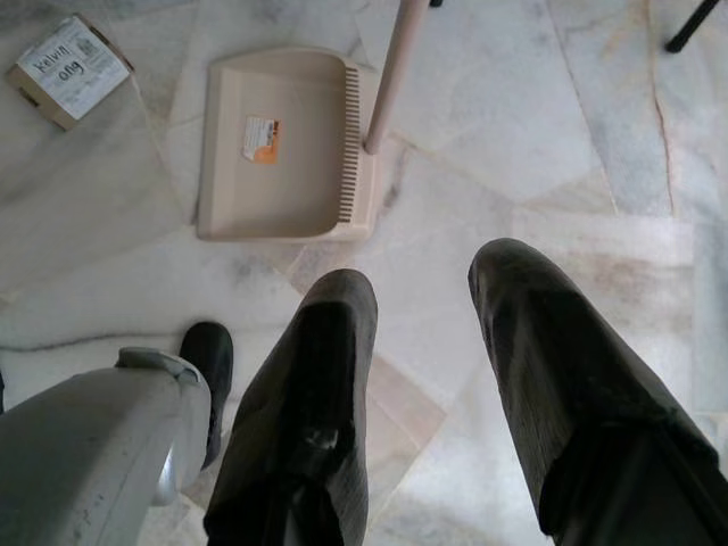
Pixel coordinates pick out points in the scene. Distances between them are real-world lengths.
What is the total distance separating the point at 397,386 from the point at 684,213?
1.832ft

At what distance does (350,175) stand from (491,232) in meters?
0.259

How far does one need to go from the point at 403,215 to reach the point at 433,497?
0.417m

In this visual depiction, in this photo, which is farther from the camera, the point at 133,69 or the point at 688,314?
the point at 688,314

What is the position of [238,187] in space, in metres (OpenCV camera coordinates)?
(-0.176, -0.109, 0.631)

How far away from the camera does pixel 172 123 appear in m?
0.634

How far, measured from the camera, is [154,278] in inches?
24.64

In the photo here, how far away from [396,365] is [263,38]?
508 mm

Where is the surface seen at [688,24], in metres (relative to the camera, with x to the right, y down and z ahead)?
(0.513, -0.386, 0.734)

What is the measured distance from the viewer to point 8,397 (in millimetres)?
593

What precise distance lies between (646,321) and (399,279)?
41.8 centimetres

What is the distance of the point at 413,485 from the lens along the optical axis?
66.6cm

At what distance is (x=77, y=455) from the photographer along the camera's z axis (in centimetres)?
17.1

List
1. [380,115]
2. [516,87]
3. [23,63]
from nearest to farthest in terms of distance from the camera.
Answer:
1. [380,115]
2. [23,63]
3. [516,87]

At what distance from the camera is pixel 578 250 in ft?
2.394

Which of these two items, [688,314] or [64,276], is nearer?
[64,276]

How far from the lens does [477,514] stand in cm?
68.0

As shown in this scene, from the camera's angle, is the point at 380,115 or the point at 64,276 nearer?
the point at 380,115

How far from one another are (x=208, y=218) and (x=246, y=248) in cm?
6.4

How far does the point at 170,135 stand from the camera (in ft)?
2.077

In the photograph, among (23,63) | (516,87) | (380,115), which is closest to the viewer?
(380,115)

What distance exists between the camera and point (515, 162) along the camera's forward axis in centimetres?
71.6

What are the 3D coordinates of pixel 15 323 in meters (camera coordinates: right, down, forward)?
(-0.461, 0.075, 0.598)
